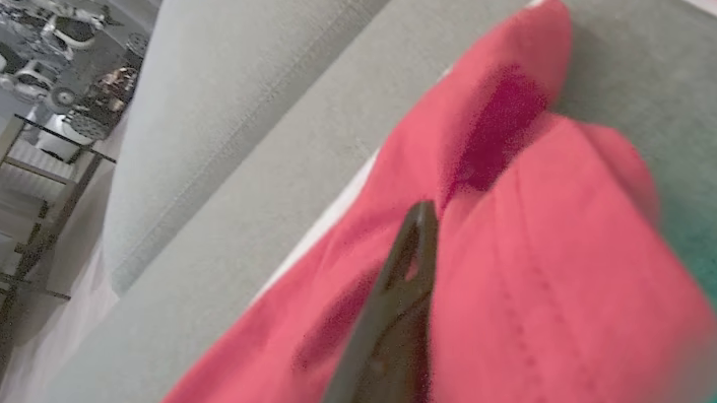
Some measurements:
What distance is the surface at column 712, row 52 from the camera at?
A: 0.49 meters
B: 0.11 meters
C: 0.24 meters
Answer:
B
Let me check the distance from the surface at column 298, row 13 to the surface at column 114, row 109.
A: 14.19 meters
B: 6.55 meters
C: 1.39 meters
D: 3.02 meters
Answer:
D
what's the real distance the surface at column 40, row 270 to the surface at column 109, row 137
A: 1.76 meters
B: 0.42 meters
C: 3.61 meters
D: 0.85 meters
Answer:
D
